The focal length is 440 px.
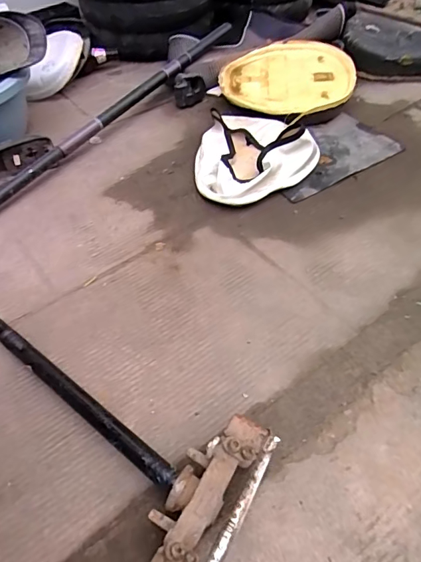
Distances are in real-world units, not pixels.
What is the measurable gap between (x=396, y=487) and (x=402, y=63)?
1.01 metres

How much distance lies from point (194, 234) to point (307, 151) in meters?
0.28

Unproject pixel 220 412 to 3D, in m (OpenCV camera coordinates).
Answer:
(0.013, 0.164, 0.546)

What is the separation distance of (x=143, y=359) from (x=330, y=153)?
582 mm

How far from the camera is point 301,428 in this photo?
0.53 m

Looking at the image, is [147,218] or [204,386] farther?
[147,218]

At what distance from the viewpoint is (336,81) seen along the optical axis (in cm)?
97.1

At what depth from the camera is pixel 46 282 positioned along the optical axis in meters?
0.70

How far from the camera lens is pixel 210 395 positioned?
0.56 m

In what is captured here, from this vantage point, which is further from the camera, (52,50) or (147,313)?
(52,50)

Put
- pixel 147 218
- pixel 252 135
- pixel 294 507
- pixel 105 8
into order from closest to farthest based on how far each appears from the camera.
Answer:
pixel 294 507 → pixel 147 218 → pixel 252 135 → pixel 105 8

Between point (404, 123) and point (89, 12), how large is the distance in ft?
2.86

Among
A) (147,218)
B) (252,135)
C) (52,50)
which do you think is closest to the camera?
(147,218)

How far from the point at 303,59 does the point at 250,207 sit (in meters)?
0.48

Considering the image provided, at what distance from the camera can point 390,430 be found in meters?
0.52

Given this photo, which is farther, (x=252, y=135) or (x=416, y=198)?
(x=252, y=135)

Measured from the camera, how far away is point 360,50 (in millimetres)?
1090

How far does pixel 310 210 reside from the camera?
2.606 ft

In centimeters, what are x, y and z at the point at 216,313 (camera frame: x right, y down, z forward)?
(0.9, 4.8, 64.8)

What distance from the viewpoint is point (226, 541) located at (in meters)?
0.41

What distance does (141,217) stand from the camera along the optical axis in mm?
794

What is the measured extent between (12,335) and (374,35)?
111.0 cm

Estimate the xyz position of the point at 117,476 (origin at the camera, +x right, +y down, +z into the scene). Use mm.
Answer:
(-106, 224, 499)
